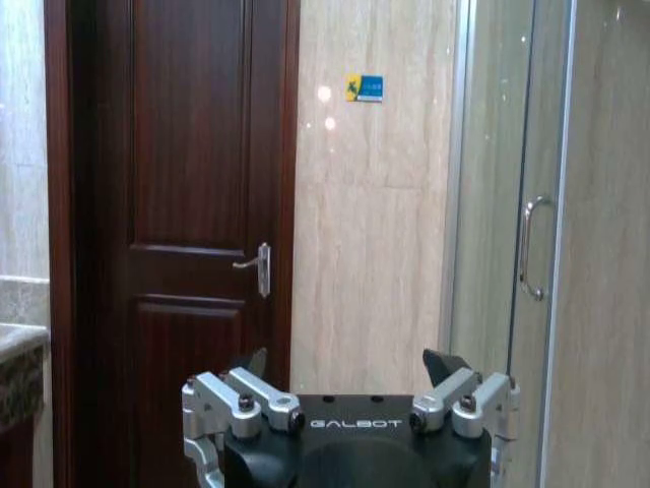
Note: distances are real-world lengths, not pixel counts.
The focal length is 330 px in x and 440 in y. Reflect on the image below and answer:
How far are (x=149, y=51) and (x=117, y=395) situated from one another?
94.2 cm

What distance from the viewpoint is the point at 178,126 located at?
1156 millimetres

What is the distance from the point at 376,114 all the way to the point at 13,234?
124.1 cm

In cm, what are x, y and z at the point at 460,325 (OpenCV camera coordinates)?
(39.6, 16.8, 97.8)

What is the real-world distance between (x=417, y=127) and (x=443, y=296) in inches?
17.06

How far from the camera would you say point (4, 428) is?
98.9 cm

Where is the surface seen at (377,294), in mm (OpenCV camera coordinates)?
(167, 111, 1121)

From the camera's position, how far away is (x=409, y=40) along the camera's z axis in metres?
1.09

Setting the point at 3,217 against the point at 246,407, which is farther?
the point at 3,217

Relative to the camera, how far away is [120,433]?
121.3 cm

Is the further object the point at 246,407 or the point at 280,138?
the point at 280,138

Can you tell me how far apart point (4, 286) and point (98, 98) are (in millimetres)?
557

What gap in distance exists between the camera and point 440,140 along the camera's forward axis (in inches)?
43.83

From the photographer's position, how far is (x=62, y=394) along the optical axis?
1093mm

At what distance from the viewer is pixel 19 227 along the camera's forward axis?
1079 millimetres

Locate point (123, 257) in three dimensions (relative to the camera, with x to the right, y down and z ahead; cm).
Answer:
(-74.2, 1.8, 117.9)

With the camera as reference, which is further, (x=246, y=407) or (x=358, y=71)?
(x=358, y=71)

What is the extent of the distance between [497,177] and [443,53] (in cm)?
42.9

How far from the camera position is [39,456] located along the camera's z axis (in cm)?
110.4

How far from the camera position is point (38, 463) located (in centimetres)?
110.4

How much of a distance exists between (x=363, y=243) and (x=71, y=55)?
1.05 meters
